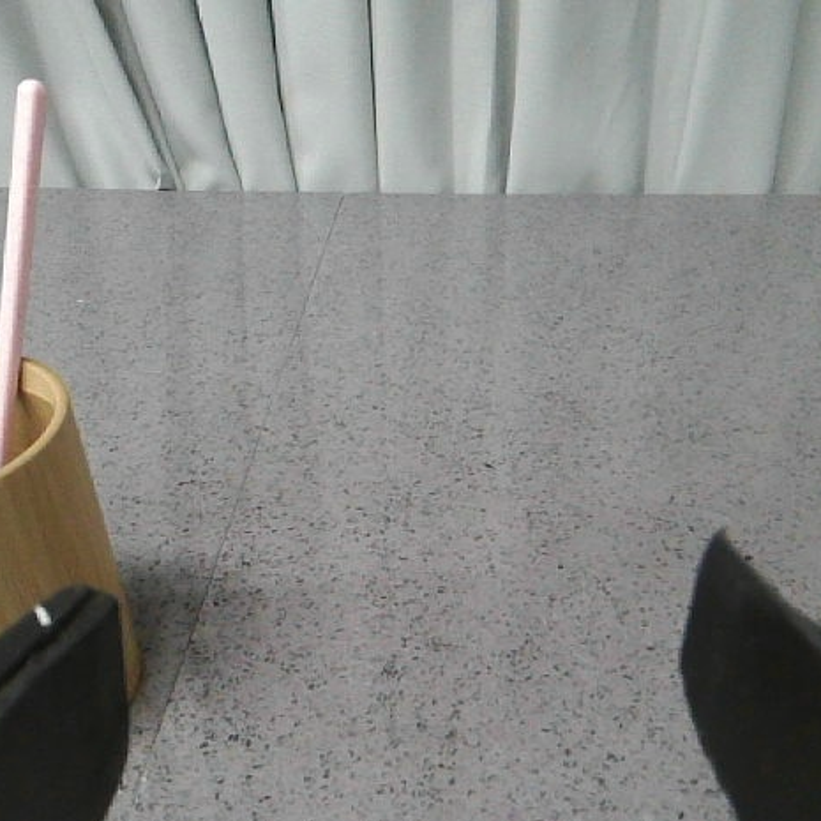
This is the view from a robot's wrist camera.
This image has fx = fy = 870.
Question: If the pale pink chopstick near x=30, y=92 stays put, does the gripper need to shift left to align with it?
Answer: yes

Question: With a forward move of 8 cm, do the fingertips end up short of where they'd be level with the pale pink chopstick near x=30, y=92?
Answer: yes

